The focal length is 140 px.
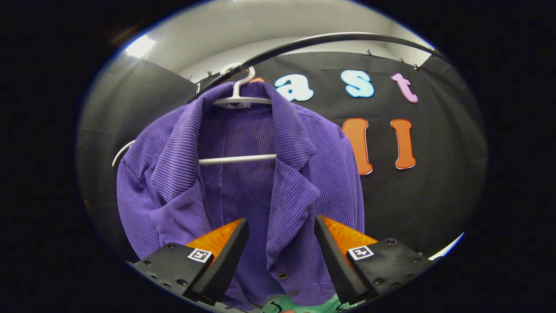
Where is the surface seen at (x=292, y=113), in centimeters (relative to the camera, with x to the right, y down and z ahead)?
(1.9, -7.1, 18.0)

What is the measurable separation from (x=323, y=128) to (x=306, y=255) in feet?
0.745

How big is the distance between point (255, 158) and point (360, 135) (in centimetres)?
62.7

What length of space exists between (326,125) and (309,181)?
0.105m

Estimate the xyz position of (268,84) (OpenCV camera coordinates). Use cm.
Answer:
(-1.7, -13.4, 19.0)

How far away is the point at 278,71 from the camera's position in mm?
760

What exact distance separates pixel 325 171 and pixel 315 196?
49mm

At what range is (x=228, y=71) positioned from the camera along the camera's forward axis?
19.5cm

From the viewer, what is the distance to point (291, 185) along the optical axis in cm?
16.2

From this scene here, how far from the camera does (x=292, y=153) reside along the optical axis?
0.169m

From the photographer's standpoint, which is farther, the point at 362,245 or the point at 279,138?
the point at 279,138

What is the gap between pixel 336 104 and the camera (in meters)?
0.650

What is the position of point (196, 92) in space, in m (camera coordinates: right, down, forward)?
(-0.726, -0.669, 0.925)

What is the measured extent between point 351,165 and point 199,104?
9.60 inches

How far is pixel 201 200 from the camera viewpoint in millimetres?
130

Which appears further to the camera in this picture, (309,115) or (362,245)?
(309,115)

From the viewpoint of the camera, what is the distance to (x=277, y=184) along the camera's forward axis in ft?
0.575

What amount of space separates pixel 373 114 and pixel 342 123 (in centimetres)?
20.4

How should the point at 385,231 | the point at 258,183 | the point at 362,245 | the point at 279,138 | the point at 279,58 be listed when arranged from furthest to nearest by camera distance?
the point at 279,58
the point at 385,231
the point at 258,183
the point at 279,138
the point at 362,245

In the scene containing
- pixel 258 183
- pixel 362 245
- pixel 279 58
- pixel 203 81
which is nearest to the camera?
pixel 362 245

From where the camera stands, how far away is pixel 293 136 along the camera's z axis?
0.171 meters

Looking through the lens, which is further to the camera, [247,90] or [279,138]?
[247,90]

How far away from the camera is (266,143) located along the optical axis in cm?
20.8
